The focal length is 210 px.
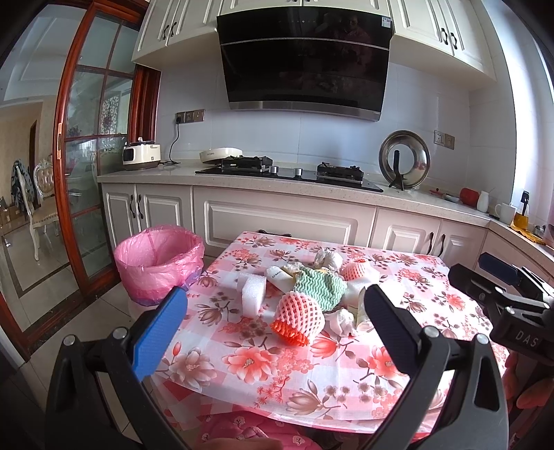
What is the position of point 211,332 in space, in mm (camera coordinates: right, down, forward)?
(-119, 192, 346)

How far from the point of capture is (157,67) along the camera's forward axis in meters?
1.146

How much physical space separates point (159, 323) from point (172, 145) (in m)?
1.659

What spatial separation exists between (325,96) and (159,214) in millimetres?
1065

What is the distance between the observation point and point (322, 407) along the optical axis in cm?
21.7

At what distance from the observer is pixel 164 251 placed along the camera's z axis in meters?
0.598

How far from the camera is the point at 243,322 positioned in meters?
0.381

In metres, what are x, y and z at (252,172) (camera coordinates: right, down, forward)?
(-0.103, -0.233, 0.884)

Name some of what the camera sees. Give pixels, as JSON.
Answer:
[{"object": "pink foam net", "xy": [300, 317]}, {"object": "pink-lined bin", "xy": [159, 261]}]

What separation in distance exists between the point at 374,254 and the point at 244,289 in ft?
1.618

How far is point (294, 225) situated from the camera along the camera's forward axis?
80.4 centimetres

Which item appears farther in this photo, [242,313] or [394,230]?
[394,230]

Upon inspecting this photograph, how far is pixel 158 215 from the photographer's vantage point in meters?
0.943

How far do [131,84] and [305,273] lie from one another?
184.1 cm

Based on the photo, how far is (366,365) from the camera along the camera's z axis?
28.5cm

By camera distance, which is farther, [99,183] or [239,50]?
[99,183]

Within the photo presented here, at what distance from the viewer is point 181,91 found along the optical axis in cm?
125.3

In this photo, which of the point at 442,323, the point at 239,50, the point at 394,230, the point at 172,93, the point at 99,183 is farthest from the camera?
the point at 172,93
